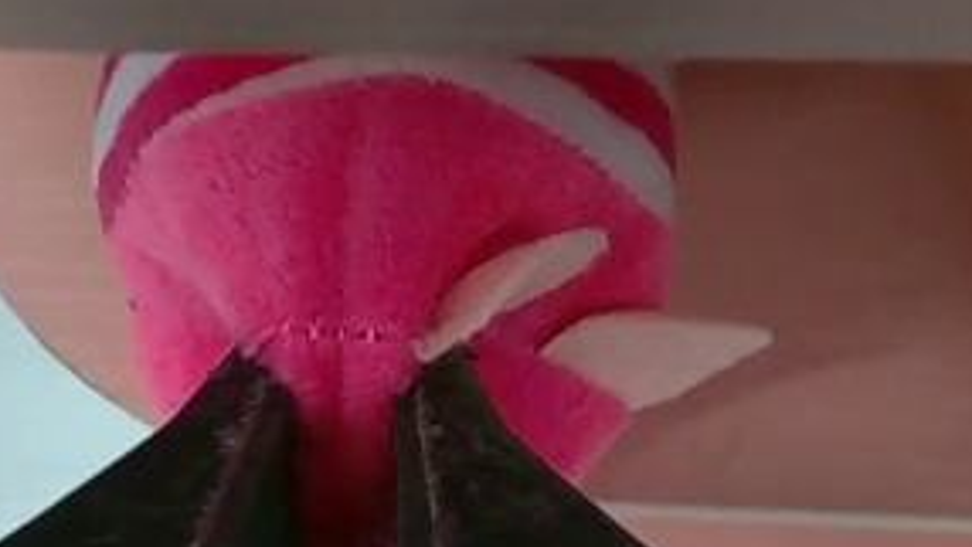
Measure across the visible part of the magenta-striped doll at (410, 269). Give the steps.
True span ≈ 6.3 cm
Endpoints: (140, 368), (670, 175)
Apparent span = sqrt((670 - 140)^2 + (368 - 175)^2) = 564 px
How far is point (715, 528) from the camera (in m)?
0.19
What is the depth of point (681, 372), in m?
0.17
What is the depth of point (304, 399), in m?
0.12
